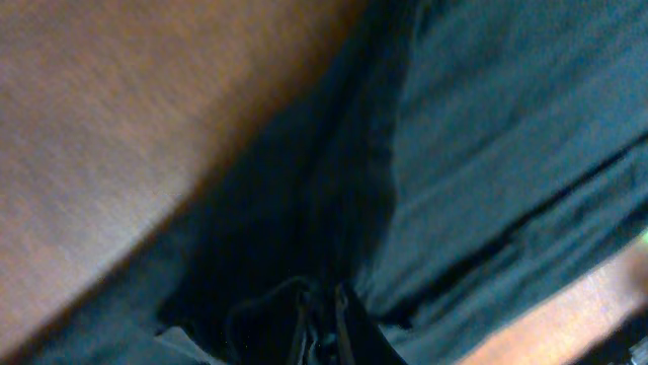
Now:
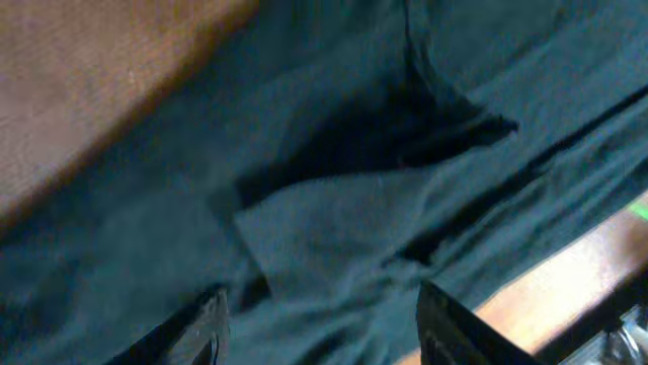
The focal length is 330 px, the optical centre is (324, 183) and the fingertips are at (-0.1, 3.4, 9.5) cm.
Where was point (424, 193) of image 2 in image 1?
[394, 274]
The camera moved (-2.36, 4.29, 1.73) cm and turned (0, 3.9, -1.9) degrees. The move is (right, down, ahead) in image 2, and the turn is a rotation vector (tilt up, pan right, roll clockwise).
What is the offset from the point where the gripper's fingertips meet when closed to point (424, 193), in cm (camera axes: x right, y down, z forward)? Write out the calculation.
Same point in image 1: (394, 274)
Lens distortion: small
Corrected for the turn = (394, 274) rotated by (0, -3.9, 1.9) degrees = (368, 275)
Disparity in y = 275 − 193 = 82 px
Pixels from centre = 275 − 183 = 92 px
Depth = (focal length × move down − pixels from centre × move ahead) ÷ disparity = (330 × 4.29 − 92 × 1.73) ÷ 82 = (1415.7 − 159.16) ÷ 82 = 1256.54 ÷ 82 = 15.3 cm
Right of the camera = (x − centre x) × depth ÷ focal length = (424 − 324) × 15.3 ÷ 330 = 4.6 cm
Down from the camera = (y − centre y) × depth ÷ focal length = (193 − 183) × 15.3 ÷ 330 = 0.5 cm
Offset = (right, down, depth) − fingertips = (4.6, 0.5, 15.3) − (-0.1, 3.4, 9.5) = (4.7, -2.9, 5.8) cm
Between the fingers? no
